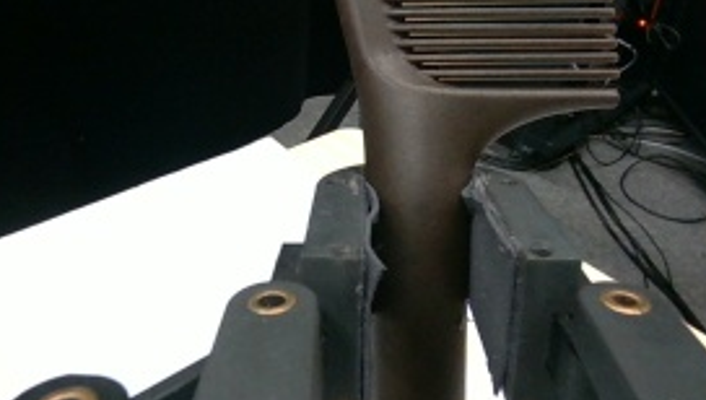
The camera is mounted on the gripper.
Between the dark brown comb at (x=432, y=183) and the point at (x=118, y=255), the distance is 13.0 inches.
The distance separating the point at (x=385, y=164) and the point at (x=629, y=55) is roughly 72.1 inches.
The distance between the lens and the point at (x=377, y=125) is 3.8 inches.
Between the point at (x=14, y=292) and the dark brown comb at (x=432, y=183), the object deeper in the scene is the point at (x=14, y=292).
The distance from the camera to the point at (x=118, y=255) is 14.9 inches.
The camera is separated from the point at (x=567, y=141) by 65.0 inches.
Straight-line distance, the point at (x=377, y=125) to the point at (x=567, y=141): 66.3 inches.
